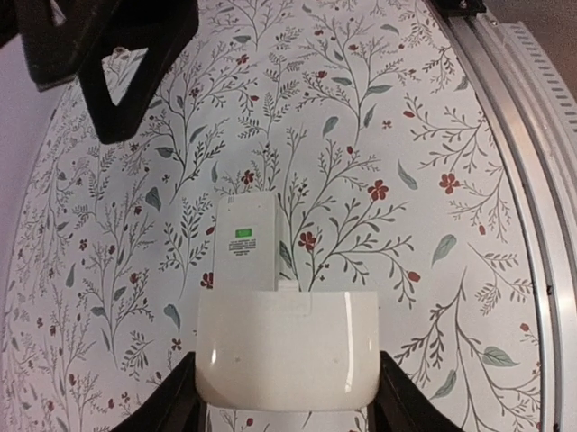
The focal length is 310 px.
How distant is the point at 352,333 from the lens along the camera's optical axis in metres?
0.08

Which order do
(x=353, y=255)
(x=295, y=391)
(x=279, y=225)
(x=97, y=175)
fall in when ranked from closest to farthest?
(x=295, y=391) < (x=353, y=255) < (x=279, y=225) < (x=97, y=175)

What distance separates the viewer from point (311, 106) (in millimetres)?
305

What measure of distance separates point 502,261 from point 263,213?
0.664ft

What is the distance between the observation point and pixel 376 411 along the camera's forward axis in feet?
0.26

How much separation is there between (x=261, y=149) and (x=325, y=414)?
24.6 cm

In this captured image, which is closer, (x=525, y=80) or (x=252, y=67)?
(x=525, y=80)

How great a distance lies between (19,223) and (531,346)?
2.348ft

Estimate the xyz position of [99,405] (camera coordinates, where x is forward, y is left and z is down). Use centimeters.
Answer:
(25.0, 20.5, 21.4)

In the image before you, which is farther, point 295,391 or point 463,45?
point 463,45

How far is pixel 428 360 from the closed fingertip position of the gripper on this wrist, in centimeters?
15.8

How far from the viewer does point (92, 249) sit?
325mm

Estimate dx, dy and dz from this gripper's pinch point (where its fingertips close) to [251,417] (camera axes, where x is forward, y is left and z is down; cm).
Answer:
(12.0, 2.9, 11.6)

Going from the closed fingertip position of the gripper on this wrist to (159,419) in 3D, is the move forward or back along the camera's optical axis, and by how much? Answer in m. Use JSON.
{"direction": "back", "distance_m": 0.038}

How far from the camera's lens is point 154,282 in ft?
0.93

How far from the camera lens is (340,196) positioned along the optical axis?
0.856ft

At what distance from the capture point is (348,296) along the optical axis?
3.39 inches

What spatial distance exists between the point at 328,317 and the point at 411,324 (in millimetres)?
159

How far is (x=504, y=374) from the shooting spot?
17.0cm

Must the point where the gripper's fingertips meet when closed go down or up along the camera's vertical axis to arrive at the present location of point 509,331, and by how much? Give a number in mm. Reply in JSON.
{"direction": "down", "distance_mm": 40}

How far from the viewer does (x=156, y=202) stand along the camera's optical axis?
1.041ft

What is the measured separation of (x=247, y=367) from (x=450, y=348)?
0.18 metres

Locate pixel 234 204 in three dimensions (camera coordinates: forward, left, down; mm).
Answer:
(267, 45, -6)

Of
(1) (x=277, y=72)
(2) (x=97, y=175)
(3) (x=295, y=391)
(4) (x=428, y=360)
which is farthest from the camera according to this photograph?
(2) (x=97, y=175)

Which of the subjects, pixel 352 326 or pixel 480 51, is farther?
pixel 480 51

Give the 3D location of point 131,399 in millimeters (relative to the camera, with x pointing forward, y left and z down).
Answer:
(244, 156, 190)

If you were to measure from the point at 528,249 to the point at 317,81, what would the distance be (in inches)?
10.51
